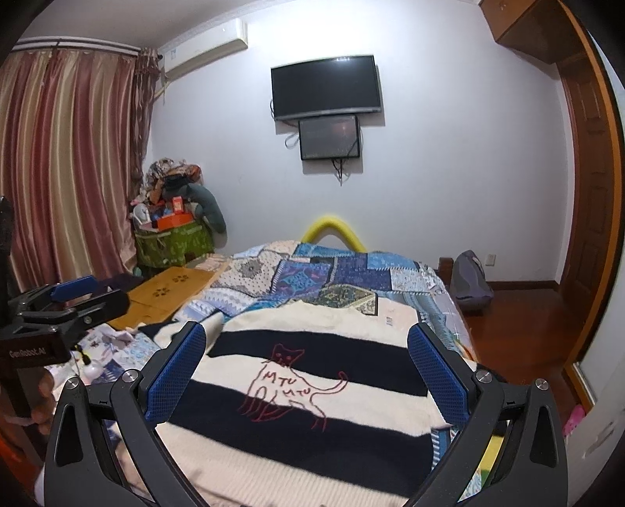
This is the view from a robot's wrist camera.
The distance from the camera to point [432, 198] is 1.46 metres.
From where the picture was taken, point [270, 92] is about 1.47 metres away.
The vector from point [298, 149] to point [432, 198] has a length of 0.99 metres.
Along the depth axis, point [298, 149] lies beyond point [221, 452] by 1.39 metres.
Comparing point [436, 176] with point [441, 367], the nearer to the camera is point [441, 367].
